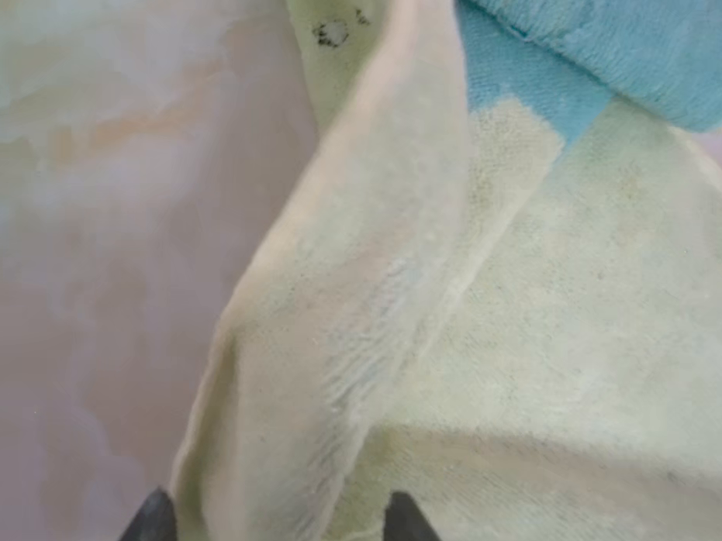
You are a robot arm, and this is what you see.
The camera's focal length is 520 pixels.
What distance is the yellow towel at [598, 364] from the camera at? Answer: approximately 17.5 centimetres
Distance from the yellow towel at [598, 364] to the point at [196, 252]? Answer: approximately 12.6 centimetres
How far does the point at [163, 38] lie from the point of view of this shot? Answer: approximately 15.6 centimetres
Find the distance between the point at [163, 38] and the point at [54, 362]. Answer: approximately 10.0 centimetres
